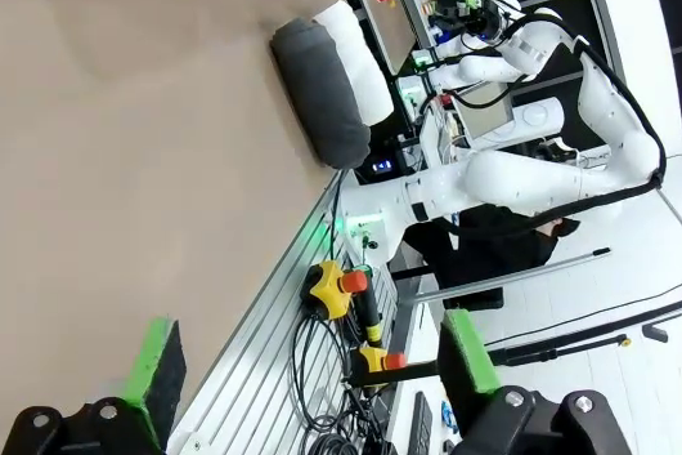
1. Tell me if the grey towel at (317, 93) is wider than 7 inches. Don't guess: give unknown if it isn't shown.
No
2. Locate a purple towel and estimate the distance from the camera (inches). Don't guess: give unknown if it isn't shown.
unknown
